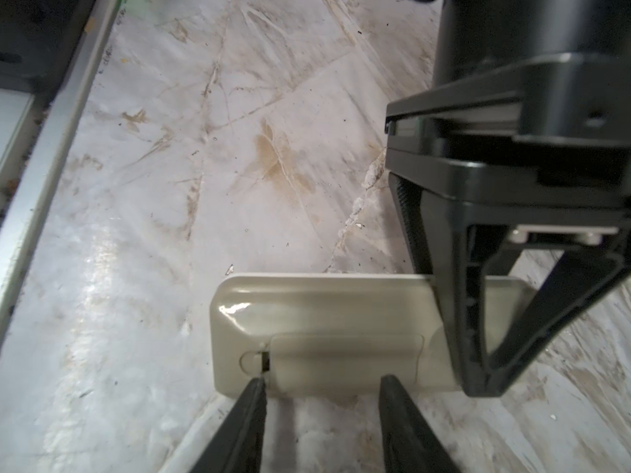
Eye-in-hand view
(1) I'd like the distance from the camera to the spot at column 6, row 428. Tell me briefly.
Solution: Close to 10.5 centimeters.
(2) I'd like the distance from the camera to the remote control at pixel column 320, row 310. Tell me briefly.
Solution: Close to 10.3 centimeters.
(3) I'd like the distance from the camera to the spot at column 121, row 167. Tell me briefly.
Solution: Close to 15.1 centimeters.
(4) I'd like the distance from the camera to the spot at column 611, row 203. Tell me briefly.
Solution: Close to 7.1 centimeters.
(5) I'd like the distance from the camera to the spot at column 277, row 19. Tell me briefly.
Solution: Close to 23.9 centimeters.
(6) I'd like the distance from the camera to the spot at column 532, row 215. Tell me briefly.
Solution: Close to 7.1 centimeters.
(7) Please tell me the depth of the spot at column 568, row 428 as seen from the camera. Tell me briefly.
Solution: Somewhere near 16.9 centimeters.
